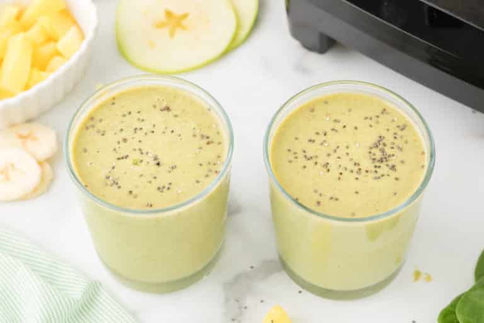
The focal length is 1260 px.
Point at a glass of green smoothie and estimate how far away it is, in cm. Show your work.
Pixel: (152, 178)
Edge pixels: (140, 76), (167, 291)
Size in pixels = √((167 - 140)² + (291 - 76)²) = 217 px
True size ≈ 11.1 cm
Depth = focal length · true size / size in pixels = 1260 · 11.1 / 217 = 64.5 cm
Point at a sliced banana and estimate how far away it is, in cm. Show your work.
Pixel: (43, 182)
Edge pixels: (30, 199), (50, 166)
Size in pixels = √((50 - 30)² + (199 - 166)²) = 39 px
True size ≈ 2.2 cm
Depth = focal length · true size / size in pixels = 1260 · 2.2 / 39 = 71.1 cm
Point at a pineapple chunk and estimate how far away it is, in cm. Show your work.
Pixel: (58, 24)
Edge pixels: (43, 27), (74, 19)
Size in pixels = √((74 - 43)² + (27 - 19)²) = 32 px
True size ≈ 1.9 cm
Depth = focal length · true size / size in pixels = 1260 · 1.9 / 32 = 74.8 cm
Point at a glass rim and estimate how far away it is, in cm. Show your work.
Pixel: (341, 219)
Edge pixels: (264, 138), (433, 168)
Size in pixels = √((433 - 264)² + (168 - 138)²) = 172 px
True size ≈ 8.4 cm
Depth = focal length · true size / size in pixels = 1260 · 8.4 / 172 = 61.5 cm
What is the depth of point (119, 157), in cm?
64.2
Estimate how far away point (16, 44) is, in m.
0.742
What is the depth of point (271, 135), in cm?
64.6
